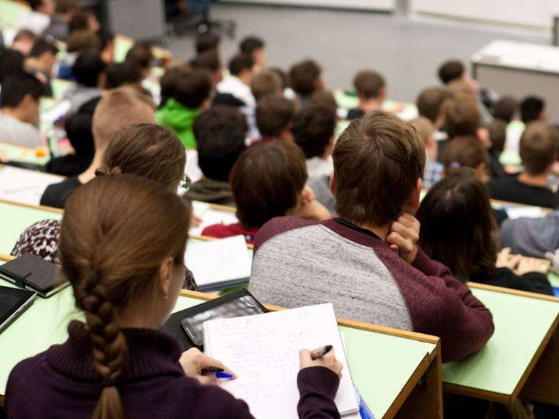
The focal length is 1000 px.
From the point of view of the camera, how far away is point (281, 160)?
2764 mm

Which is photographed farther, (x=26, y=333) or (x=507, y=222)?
(x=507, y=222)

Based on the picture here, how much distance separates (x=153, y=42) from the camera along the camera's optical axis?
9755 millimetres

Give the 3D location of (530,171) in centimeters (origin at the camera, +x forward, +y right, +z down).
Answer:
(407, 104, -16)

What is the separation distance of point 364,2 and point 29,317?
8355mm

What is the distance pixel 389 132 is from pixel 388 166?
7cm

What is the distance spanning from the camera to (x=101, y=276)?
1429 mm

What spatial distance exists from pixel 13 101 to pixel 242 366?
329 centimetres

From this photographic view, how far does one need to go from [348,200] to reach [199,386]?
72 centimetres

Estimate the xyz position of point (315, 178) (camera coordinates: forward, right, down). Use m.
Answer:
(3.81, 0.14, -0.12)

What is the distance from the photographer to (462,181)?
2.50m

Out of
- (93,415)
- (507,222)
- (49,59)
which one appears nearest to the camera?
(93,415)

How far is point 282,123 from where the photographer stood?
4284 mm

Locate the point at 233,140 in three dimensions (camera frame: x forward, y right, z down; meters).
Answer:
(3.55, -0.16, -0.25)

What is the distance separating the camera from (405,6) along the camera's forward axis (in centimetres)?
970

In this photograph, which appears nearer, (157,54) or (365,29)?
(157,54)

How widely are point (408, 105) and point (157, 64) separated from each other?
8.88 feet

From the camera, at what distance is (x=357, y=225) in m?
2.07

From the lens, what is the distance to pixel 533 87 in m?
6.68

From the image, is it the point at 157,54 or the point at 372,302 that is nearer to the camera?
the point at 372,302

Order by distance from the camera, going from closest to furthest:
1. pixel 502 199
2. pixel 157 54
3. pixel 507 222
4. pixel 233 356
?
pixel 233 356 < pixel 507 222 < pixel 502 199 < pixel 157 54

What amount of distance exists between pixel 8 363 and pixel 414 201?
86cm

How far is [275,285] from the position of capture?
2.07 m
